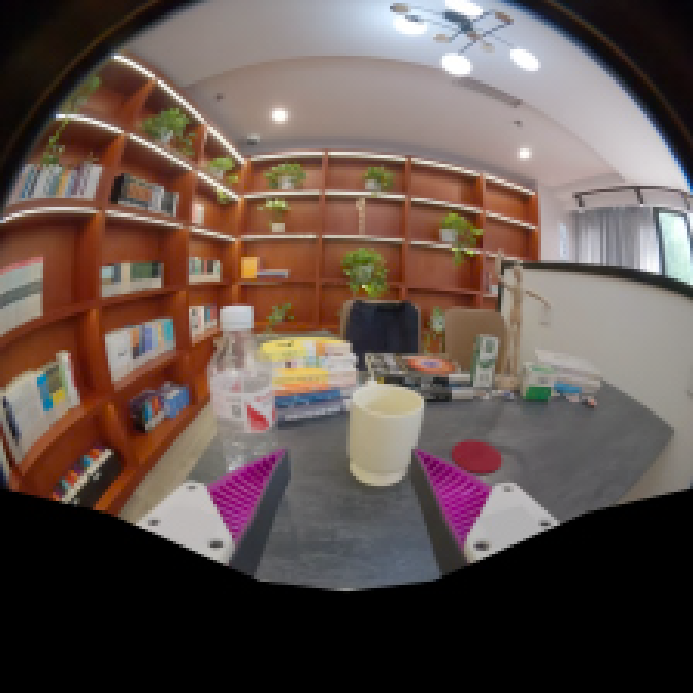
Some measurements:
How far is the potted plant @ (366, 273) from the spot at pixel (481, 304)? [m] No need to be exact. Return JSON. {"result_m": 1.2}
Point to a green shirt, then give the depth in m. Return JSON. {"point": null, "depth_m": null}
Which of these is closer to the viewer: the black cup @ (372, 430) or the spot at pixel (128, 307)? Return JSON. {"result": null}
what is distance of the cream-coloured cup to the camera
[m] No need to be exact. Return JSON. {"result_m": 0.3}
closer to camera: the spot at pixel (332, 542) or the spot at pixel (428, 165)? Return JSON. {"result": "spot at pixel (332, 542)"}
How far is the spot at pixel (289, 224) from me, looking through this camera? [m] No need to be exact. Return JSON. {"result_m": 2.4}
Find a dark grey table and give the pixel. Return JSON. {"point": [341, 533]}
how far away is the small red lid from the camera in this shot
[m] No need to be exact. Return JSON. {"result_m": 0.3}
